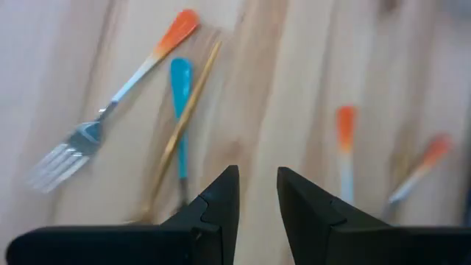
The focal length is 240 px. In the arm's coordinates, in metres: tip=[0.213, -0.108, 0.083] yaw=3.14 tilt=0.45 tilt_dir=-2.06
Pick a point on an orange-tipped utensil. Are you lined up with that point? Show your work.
Orange-tipped utensil: pixel (440, 143)
Where the gripper would land: (225, 162)
Error right in the picture ≈ 0.226 m
Error up in the picture ≈ 0.014 m
Picture right, in the arm's axes = (cos(yaw), sin(yaw)) = (cos(3.14), sin(3.14)) = (-1.000, 0.002)
Picture up, in the arm's axes = (-sin(yaw), cos(yaw)) = (-0.002, -1.000)
Move = error right · picture right + error up · picture up = 0.226 · (-1.000, 0.002) + 0.014 · (-0.002, -1.000) = (-0.226, -0.014) m
Target = tip + move = (0.213, -0.108) + (-0.226, -0.014) = (-0.013, -0.122) m
Distance to move = √((-0.226)² + (-0.014)²) = 0.226 m
Lined up (within 0.02 m)? 0.226 ≥ 0.02, so no
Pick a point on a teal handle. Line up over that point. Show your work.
Teal handle: pixel (180, 65)
Where the gripper would land: (225, 162)
Error right in the picture ≈ -0.037 m
Error up in the picture ≈ 0.079 m
Picture right, in the arm's axes = (cos(yaw), sin(yaw)) = (cos(3.14), sin(3.14)) = (-1.000, 0.002)
Picture up, in the arm's axes = (-sin(yaw), cos(yaw)) = (-0.002, -1.000)
Move = error right · picture right + error up · picture up = -0.037 · (-1.000, 0.002) + 0.079 · (-0.002, -1.000) = (0.037, -0.079) m
Target = tip + move = (0.213, -0.108) + (0.037, -0.079) = (0.250, -0.187) m
Distance to move = √(0.037² + (-0.079)²) = 0.087 m
Lined up already (within 0.02 m)? 0.087 ≥ 0.02, so no
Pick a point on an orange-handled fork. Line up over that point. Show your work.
Orange-handled fork: pixel (69, 155)
Where the gripper would land: (225, 162)
Error right in the picture ≈ -0.119 m
Error up in the picture ≈ 0.007 m
Picture right, in the arm's axes = (cos(yaw), sin(yaw)) = (cos(3.14), sin(3.14)) = (-1.000, 0.002)
Picture up, in the arm's axes = (-sin(yaw), cos(yaw)) = (-0.002, -1.000)
Move = error right · picture right + error up · picture up = -0.119 · (-1.000, 0.002) + 0.007 · (-0.002, -1.000) = (0.119, -0.007) m
Target = tip + move = (0.213, -0.108) + (0.119, -0.007) = (0.332, -0.115) m
Distance to move = √(0.119² + (-0.007)²) = 0.119 m
Lined up already (within 0.02 m)? 0.119 ≥ 0.02, so no
